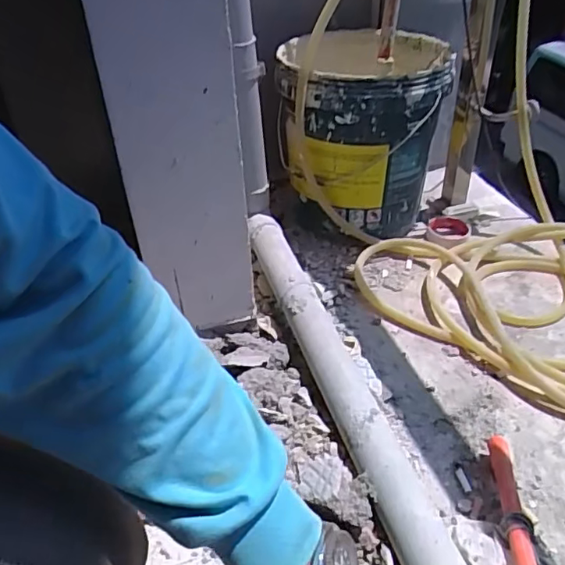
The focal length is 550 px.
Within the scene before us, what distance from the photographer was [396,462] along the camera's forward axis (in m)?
0.596

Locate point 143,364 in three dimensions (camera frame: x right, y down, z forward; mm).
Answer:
(-73, 44, 291)

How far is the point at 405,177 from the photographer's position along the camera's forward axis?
38.56 inches

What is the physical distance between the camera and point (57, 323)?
27.8 cm

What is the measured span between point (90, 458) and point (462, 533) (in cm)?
45.4

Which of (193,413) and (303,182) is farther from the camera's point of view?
(303,182)

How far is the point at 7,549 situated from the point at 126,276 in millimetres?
167

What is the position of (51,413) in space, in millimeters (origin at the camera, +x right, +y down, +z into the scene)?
(-123, 70, 291)

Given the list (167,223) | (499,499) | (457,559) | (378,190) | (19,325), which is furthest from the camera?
(378,190)

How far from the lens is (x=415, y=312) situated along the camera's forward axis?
0.905 metres

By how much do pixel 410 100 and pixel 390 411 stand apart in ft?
1.613

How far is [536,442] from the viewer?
2.323 ft

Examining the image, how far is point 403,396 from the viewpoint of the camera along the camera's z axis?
76.9 centimetres

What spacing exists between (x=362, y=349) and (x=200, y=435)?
557 millimetres

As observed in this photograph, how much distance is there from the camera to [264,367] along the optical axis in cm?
77.9

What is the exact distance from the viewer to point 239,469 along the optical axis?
31.2 cm

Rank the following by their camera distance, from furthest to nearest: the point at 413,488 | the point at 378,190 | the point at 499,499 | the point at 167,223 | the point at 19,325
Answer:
the point at 378,190 > the point at 167,223 > the point at 499,499 > the point at 413,488 > the point at 19,325

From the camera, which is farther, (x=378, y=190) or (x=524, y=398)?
(x=378, y=190)

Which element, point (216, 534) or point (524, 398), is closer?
point (216, 534)

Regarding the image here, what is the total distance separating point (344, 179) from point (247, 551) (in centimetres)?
74.2

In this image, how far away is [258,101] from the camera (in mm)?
939

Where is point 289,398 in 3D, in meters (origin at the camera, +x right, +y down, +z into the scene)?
(0.009, 0.155, 0.734)

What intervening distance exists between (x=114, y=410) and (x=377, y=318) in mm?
648
